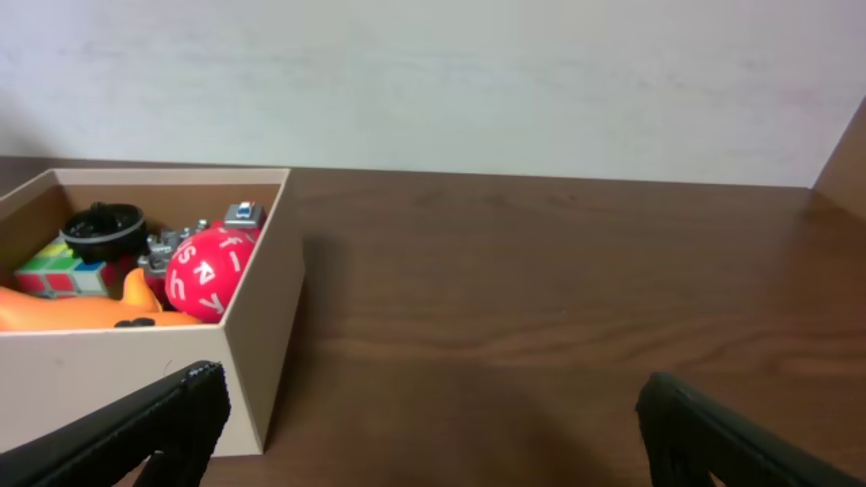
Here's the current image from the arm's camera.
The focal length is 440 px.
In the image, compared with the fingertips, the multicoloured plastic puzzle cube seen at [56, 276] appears higher.
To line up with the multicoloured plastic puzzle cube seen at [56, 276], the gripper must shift left.
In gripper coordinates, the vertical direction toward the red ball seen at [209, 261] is down.
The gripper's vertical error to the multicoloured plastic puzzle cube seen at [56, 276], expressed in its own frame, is 7.7 centimetres down.
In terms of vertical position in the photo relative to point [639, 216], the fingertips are further down.
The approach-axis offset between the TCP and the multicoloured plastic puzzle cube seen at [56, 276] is 19.3 centimetres.
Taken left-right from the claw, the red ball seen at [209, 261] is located 13.8 centimetres to the left.
